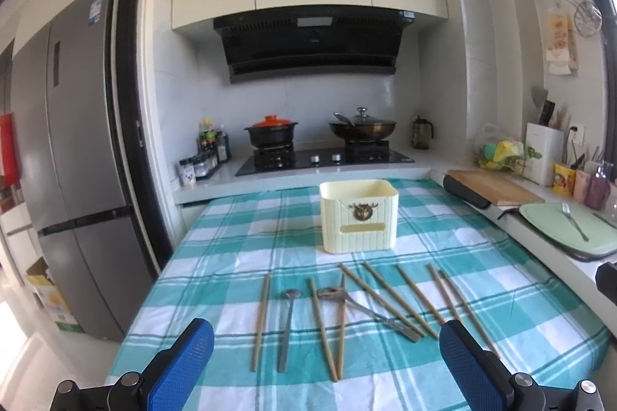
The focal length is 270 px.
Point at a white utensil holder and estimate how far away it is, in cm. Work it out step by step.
Location: (357, 210)
Edges: (321, 218), (397, 213)
Apparent span = sqrt((397 - 321)^2 + (218 - 213)^2) = 76 px
Actual span: about 15.6 cm
Distance = focal length * actual span / apparent span = 270 * 15.6 / 76 = 55.4 cm
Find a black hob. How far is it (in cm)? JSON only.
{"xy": [282, 157], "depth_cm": 116.6}
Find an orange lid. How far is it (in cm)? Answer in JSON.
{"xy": [270, 119], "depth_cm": 110.6}
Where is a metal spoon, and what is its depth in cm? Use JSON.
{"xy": [292, 293], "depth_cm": 46.1}
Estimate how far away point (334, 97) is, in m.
1.33
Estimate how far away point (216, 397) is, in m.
0.28
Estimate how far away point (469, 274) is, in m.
0.48
